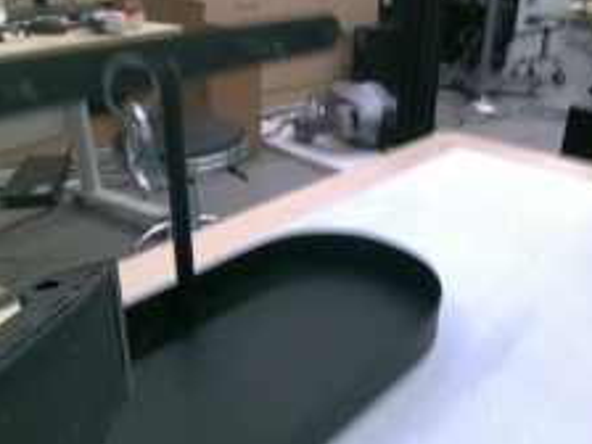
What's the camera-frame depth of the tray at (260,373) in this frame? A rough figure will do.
About 35 cm.
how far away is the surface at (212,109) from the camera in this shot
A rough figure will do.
It's roughly 221 cm from the lens.
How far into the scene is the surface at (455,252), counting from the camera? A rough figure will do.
It's 50 cm away.
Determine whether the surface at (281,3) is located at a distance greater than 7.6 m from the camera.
No
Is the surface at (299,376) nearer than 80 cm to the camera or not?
Yes
